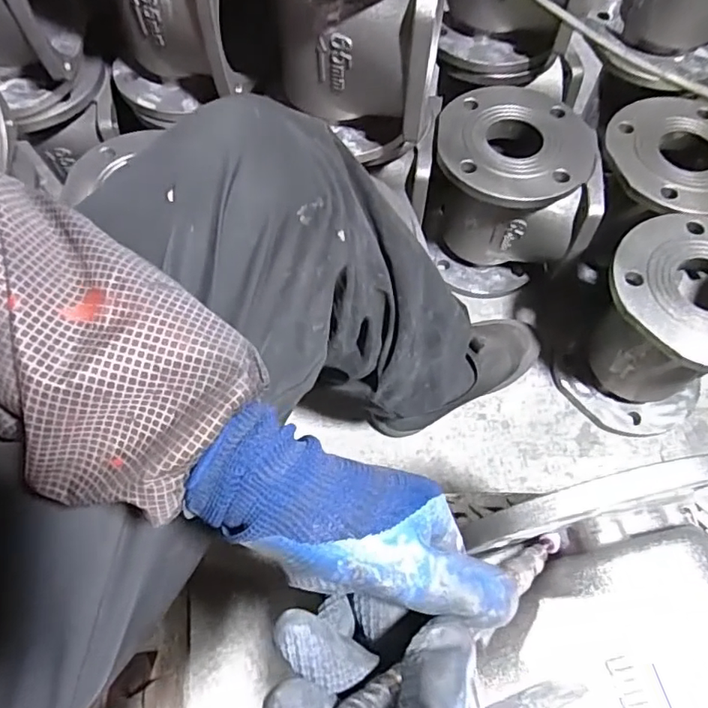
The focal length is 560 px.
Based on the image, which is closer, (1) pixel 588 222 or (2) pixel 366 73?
(2) pixel 366 73

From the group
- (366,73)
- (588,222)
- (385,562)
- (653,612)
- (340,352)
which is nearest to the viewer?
(385,562)

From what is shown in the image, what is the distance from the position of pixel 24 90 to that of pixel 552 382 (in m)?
0.726

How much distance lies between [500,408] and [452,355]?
17.6 centimetres

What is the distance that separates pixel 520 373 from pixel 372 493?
50.6 centimetres

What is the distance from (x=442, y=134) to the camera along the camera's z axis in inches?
25.35

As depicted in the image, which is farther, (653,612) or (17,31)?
(17,31)

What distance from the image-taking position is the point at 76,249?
0.803ft

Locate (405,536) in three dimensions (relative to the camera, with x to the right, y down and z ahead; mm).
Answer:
(21, 75, 229)

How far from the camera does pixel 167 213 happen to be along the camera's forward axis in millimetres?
289

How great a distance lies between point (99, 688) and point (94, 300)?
21.3 centimetres

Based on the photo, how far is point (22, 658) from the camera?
27.0 cm

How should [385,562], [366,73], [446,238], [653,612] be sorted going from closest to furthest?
[385,562], [653,612], [366,73], [446,238]

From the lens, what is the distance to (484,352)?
0.647 metres

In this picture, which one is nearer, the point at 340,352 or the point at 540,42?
the point at 340,352

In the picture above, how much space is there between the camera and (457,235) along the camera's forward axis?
0.724 m

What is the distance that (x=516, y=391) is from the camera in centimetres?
70.8

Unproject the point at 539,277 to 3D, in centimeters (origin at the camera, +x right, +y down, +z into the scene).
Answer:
(25.5, -10.5, 76.8)

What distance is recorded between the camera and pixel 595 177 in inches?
24.41

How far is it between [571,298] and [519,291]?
0.229 feet

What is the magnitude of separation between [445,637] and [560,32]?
2.094 ft

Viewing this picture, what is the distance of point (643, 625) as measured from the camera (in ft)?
0.898

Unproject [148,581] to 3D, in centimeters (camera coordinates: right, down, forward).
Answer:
(-11.7, 12.9, 31.8)
